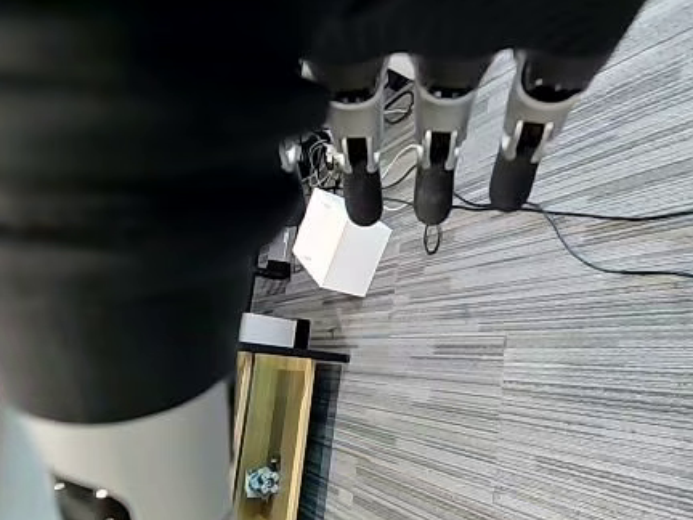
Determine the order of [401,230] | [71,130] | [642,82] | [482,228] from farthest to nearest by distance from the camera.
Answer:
[401,230]
[482,228]
[642,82]
[71,130]

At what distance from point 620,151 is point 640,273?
20.4cm

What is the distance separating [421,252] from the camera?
120.5cm

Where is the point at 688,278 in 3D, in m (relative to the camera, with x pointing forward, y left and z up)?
(0.687, -0.458, -0.026)

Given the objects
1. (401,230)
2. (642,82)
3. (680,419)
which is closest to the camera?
(680,419)

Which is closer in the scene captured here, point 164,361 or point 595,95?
point 164,361

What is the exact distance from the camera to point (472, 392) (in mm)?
962

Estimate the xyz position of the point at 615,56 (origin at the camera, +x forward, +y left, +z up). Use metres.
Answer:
(0.876, -0.437, 0.327)

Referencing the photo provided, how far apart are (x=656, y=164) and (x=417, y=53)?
81.8 cm

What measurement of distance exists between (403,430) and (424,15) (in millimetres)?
1122

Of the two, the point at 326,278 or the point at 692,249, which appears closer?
the point at 692,249

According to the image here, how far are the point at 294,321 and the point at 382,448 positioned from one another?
597mm

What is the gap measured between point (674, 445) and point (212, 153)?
2.548ft

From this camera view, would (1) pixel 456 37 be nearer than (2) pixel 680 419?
Yes

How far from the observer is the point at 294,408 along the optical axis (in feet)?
4.469

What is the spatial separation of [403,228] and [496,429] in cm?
56.9

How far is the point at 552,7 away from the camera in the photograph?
0.073 meters

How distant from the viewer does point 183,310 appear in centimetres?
5.9

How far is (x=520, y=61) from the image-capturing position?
0.097m

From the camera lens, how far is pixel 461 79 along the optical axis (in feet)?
0.353

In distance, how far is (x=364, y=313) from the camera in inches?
53.52

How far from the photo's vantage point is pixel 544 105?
123 mm

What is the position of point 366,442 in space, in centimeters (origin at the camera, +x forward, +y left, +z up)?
(121.9, -5.1, -45.4)
